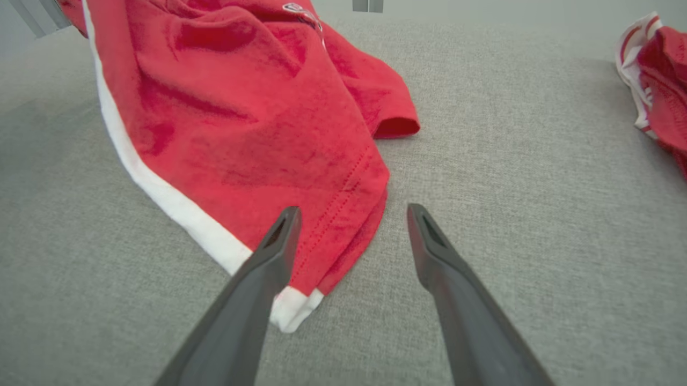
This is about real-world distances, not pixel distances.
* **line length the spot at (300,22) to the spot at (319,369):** 18.2 cm
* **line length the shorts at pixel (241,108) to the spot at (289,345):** 12.0 cm
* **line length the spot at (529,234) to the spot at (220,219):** 15.9 cm
